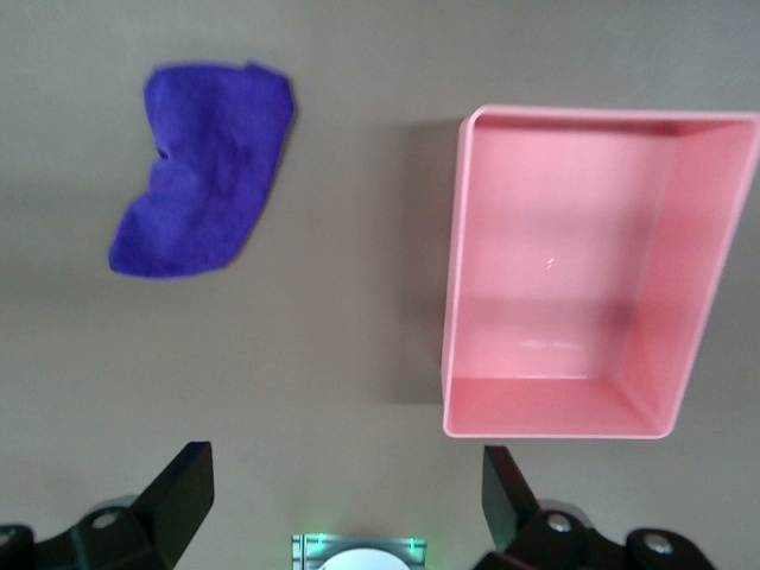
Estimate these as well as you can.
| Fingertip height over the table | 35.6 cm. |
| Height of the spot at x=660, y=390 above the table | 7.3 cm. |
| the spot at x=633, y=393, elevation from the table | 3.7 cm. |
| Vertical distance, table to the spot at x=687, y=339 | 9.1 cm. |
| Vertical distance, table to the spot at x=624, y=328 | 0.0 cm. |
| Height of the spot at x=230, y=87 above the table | 1.6 cm. |
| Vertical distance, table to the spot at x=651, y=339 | 4.2 cm. |
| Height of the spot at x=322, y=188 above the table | 0.0 cm. |
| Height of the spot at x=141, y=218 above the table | 1.7 cm. |
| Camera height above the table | 48.8 cm. |
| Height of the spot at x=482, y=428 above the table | 9.5 cm. |
